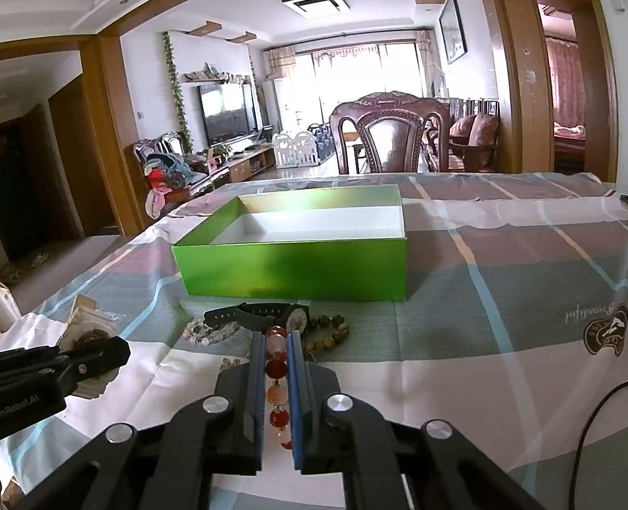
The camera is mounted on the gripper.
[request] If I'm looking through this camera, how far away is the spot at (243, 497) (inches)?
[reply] ~6.3 inches
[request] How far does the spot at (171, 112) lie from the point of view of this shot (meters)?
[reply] ~3.523 meters
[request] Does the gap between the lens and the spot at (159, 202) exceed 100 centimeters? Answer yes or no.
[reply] yes
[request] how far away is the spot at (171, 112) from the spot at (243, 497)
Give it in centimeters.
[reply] ~428.0 centimeters
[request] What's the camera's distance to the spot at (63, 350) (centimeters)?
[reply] ~14.6 centimeters
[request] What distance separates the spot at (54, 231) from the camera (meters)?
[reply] ~3.520 meters
